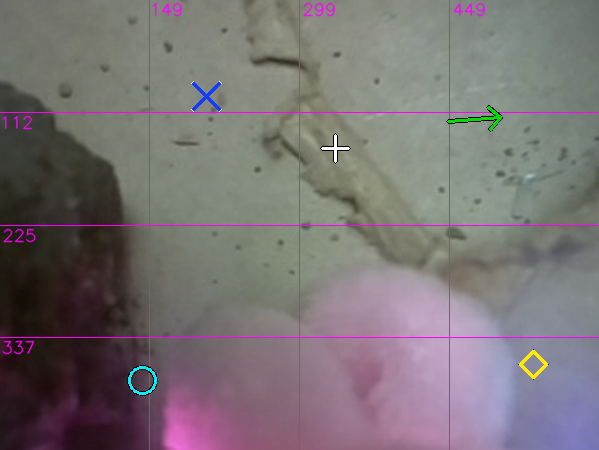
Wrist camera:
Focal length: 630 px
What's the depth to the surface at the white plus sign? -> ~66 mm
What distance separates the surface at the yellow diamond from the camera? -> ~63 mm
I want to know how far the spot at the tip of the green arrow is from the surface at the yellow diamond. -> ~26 mm
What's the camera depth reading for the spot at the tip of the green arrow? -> ~67 mm
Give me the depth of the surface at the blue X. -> ~66 mm
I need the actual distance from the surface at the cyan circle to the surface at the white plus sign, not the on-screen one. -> ~29 mm
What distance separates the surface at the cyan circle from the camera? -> ~59 mm
